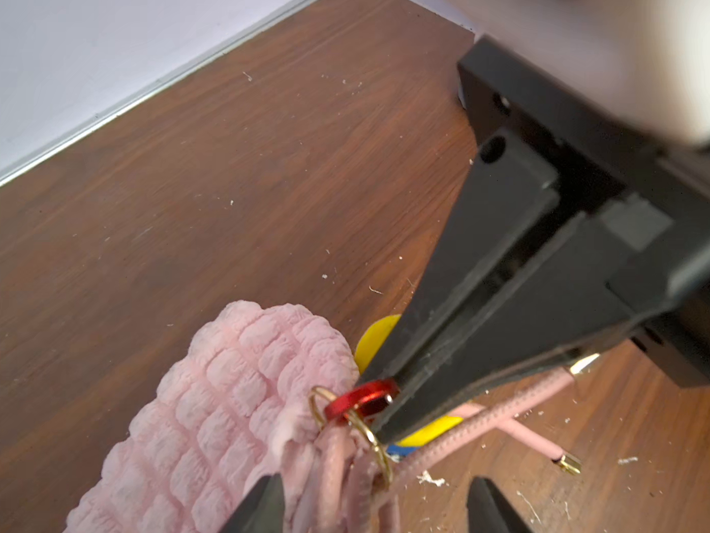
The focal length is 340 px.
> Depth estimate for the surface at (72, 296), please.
32 centimeters
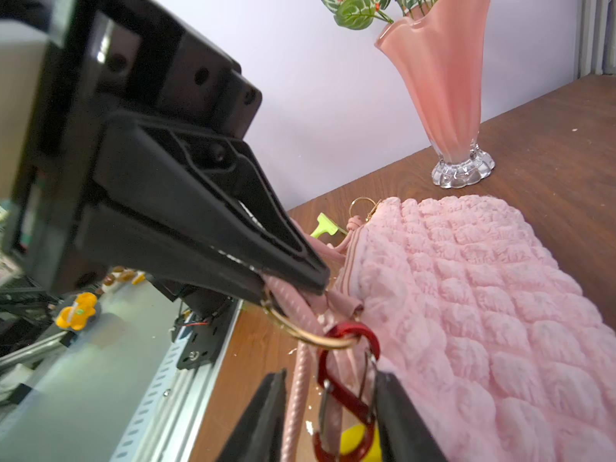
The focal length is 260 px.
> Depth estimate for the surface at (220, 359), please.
38 centimeters
